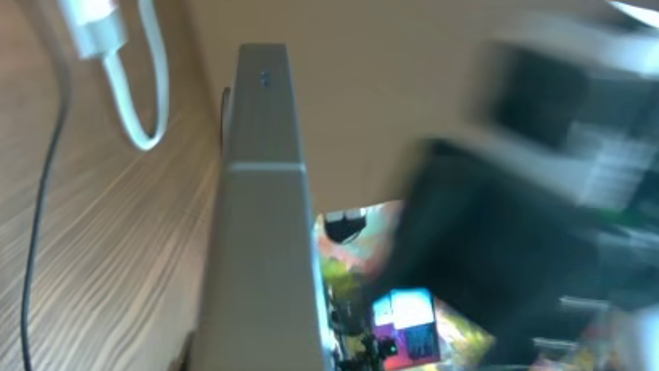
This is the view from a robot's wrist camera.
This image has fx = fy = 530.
**Distance of the spot at x=232, y=279 from camera < 4 inches? Return a boolean.**
True

**am i right that the spot at x=168, y=318 is further from camera than the spot at x=625, y=133
Return a boolean.**
True

**Who's farther from the camera here, the spot at x=126, y=357 or the spot at x=450, y=83?**
The spot at x=450, y=83

**The spot at x=236, y=252 closer than the spot at x=219, y=100? Return a boolean.**
True

**Determine the distance from the spot at x=219, y=100 to the spot at x=126, y=357.**
21.7 inches

